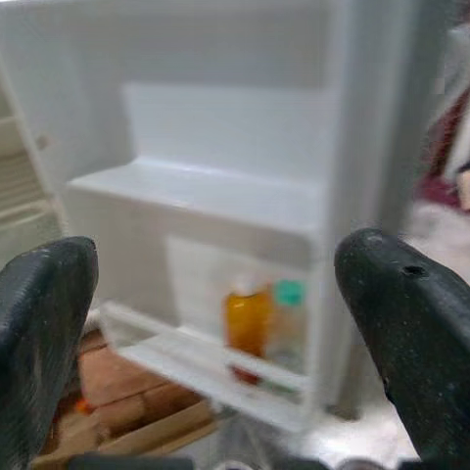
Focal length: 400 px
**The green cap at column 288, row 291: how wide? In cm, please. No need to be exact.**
4

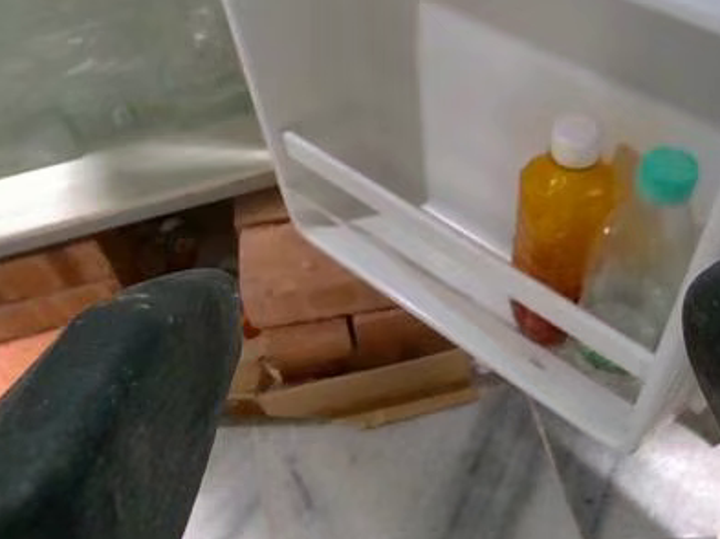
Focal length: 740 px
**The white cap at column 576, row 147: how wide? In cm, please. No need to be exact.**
3

